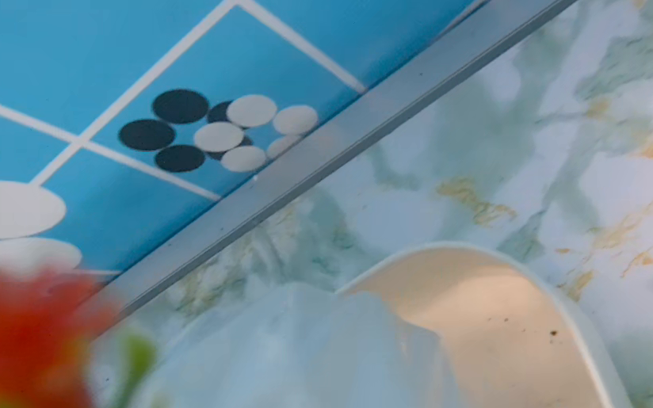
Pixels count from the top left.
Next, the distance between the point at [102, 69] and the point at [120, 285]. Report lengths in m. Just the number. 0.165
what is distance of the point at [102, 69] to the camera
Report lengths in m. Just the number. 0.270
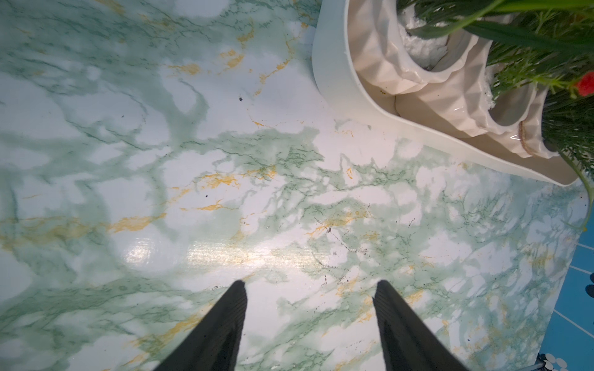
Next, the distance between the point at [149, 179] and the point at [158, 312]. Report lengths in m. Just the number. 0.109
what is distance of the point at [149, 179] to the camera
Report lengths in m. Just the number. 0.158
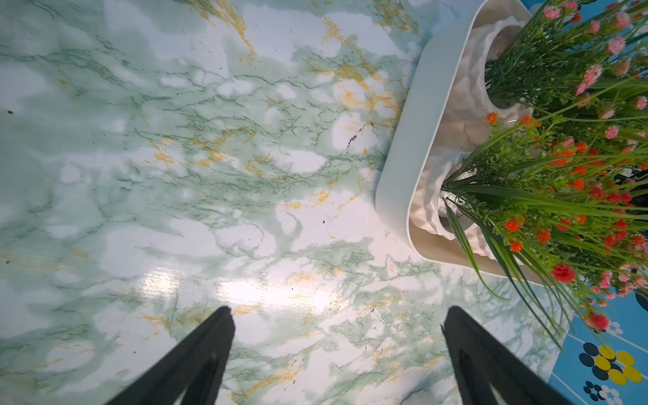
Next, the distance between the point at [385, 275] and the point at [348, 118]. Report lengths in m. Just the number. 0.205
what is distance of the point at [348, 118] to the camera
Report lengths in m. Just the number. 0.253
